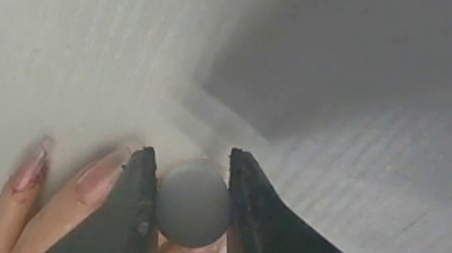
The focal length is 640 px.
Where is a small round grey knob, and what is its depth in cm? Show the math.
Position in the image: (191, 193)
Opposite edges: (193, 162), (193, 247)
Size in the image = 247 − 162 = 85 px
Real size ≈ 1.7 cm
Distance = focal length × real size ÷ size in the image = 640 × 1.7 ÷ 85 = 12.8 cm
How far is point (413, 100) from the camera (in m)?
0.13
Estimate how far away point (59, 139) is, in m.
0.19
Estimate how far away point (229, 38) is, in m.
0.14
